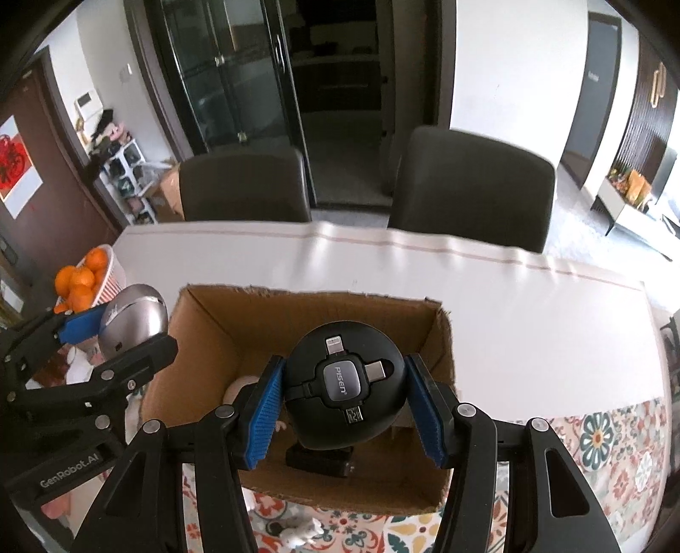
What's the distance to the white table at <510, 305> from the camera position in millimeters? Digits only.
342
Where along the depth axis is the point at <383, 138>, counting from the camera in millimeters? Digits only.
1276
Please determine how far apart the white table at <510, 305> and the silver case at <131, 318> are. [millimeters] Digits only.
436
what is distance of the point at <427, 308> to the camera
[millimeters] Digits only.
189
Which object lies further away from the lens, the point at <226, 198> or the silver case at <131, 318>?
point at <226, 198>
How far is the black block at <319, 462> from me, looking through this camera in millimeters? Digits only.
222
